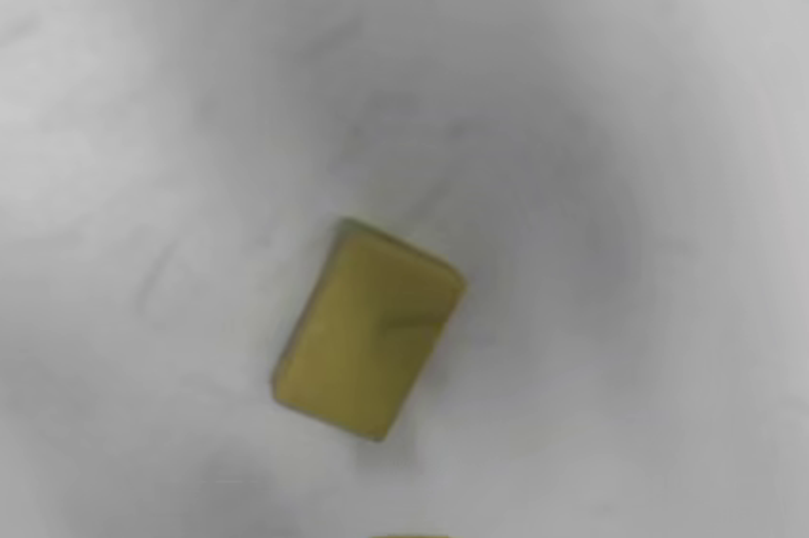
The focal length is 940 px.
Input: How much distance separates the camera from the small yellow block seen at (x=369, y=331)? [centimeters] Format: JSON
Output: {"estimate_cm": 14.9}
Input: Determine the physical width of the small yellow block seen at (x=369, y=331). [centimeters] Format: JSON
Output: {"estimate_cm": 2.1}
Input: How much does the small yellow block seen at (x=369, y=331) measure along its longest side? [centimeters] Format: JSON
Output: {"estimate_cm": 3.1}
